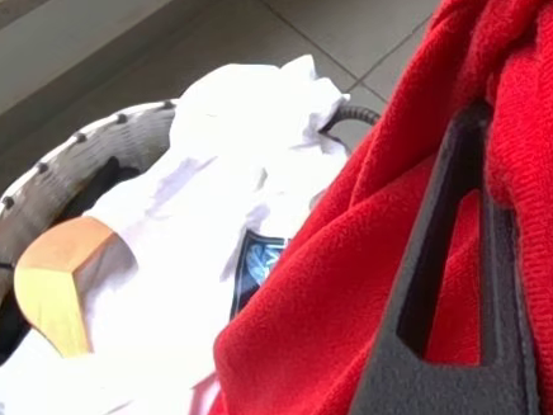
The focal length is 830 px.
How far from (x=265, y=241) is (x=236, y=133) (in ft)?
0.34

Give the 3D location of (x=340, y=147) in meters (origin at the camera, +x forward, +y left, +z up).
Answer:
(0.769, -0.061, 0.056)

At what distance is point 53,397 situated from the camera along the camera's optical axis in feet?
2.25

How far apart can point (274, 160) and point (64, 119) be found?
1.626 feet

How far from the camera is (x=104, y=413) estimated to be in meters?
0.67

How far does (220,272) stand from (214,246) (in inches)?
0.94

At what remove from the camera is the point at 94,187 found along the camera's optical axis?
31.82 inches

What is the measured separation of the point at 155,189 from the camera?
74.5 cm

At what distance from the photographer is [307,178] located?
0.74 metres

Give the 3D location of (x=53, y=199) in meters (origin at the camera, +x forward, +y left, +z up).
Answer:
(0.778, 0.188, 0.008)

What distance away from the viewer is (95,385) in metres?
0.68

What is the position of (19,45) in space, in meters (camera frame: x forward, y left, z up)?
(0.997, 0.281, 0.185)

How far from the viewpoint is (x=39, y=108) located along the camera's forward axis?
3.686 ft

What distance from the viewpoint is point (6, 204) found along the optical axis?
74.0cm

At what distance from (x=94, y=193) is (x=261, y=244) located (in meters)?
0.17

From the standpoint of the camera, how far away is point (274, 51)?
125.3 centimetres
